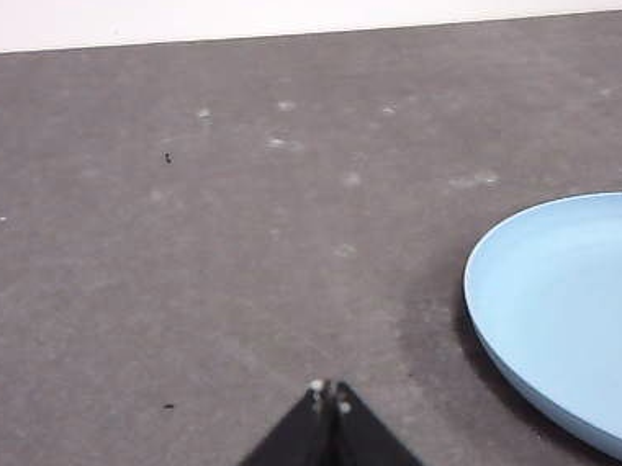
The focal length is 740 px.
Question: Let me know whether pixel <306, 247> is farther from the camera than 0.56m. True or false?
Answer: false

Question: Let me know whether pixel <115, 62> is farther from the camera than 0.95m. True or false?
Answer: false

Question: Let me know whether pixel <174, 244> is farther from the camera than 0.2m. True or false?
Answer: true

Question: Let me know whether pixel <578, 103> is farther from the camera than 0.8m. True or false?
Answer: false

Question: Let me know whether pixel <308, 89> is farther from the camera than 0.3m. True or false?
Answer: true

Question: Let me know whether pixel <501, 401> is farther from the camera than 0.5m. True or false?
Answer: false

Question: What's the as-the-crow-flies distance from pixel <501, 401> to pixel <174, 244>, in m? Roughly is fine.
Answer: 0.20m

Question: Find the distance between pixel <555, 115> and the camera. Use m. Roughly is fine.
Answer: 0.56m

